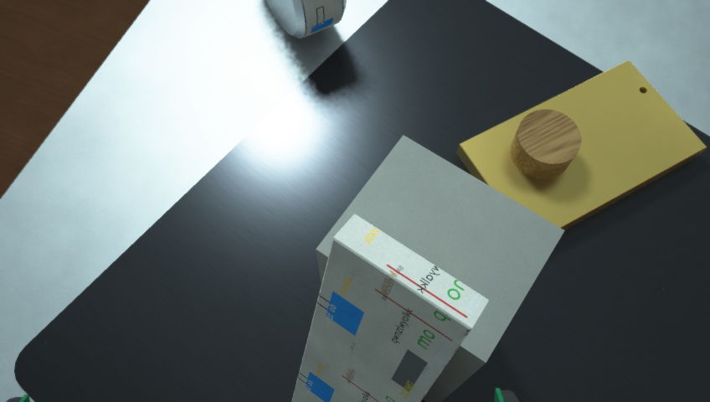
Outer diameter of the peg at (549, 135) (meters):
0.04
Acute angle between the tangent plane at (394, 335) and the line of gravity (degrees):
17
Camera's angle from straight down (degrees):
24
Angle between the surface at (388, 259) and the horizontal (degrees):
17
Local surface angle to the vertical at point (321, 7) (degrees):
7
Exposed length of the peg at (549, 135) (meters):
0.02
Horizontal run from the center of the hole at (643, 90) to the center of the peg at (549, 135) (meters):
0.08
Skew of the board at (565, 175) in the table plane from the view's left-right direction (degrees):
29
